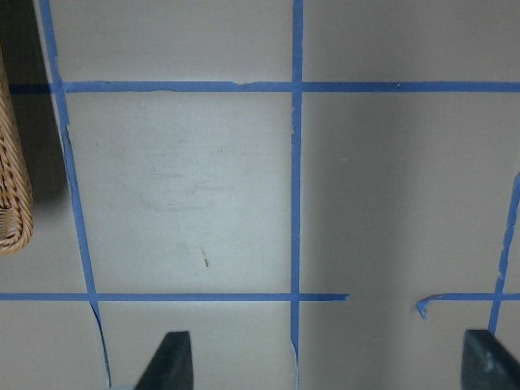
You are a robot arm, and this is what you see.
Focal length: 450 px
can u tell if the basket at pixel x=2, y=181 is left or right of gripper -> left
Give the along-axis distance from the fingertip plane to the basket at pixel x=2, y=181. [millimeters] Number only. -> 307
